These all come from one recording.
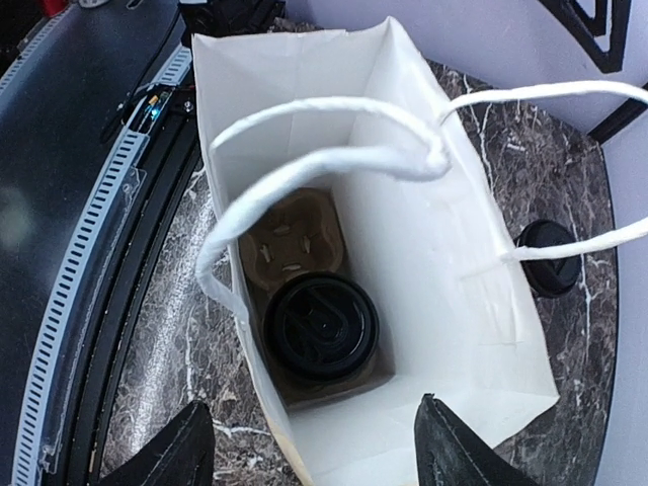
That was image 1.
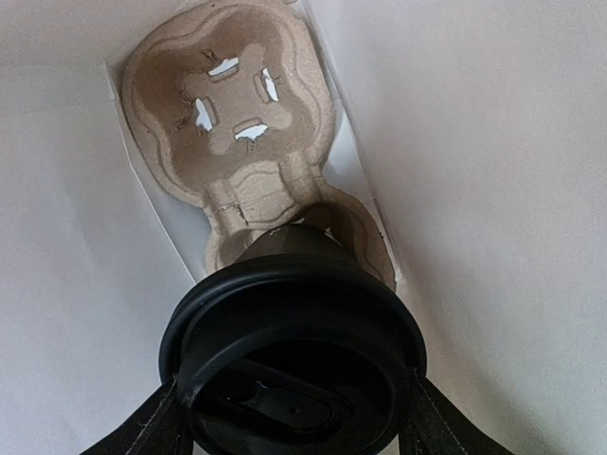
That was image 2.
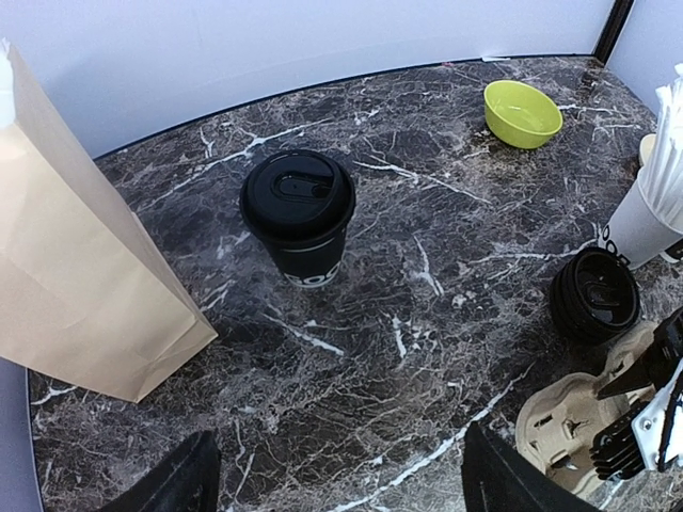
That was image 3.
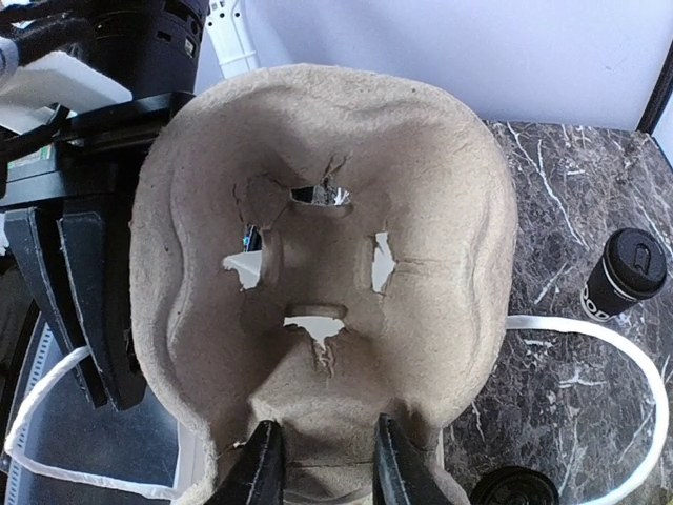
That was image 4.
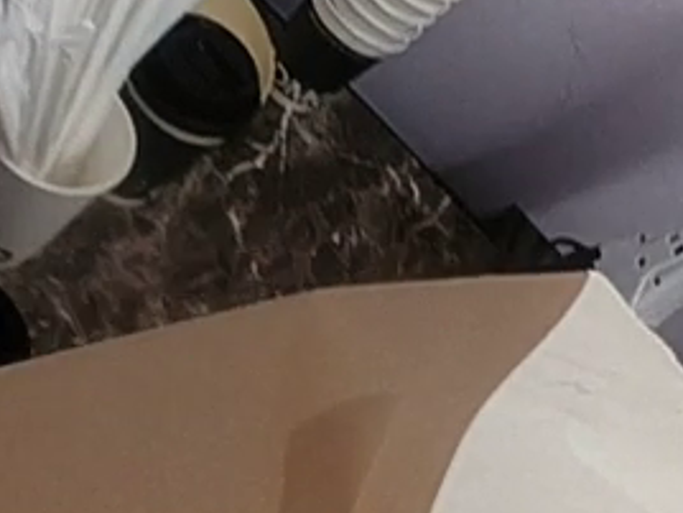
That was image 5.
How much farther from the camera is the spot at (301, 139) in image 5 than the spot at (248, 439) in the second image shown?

64.8 cm

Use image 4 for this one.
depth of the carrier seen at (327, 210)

12.1 cm

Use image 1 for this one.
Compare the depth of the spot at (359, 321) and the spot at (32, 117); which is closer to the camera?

the spot at (359, 321)

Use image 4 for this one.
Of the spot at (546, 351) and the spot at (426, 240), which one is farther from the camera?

the spot at (546, 351)

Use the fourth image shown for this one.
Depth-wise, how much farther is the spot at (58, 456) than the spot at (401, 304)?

28.5 cm

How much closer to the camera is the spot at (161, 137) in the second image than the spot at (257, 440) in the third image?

12.4 cm

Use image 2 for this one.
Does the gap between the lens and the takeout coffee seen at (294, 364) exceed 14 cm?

nope

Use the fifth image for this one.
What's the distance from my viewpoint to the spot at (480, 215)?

90.6 cm

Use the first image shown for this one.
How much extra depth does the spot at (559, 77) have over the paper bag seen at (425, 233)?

29.8 cm

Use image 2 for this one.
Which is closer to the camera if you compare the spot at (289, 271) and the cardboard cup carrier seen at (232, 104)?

the spot at (289, 271)

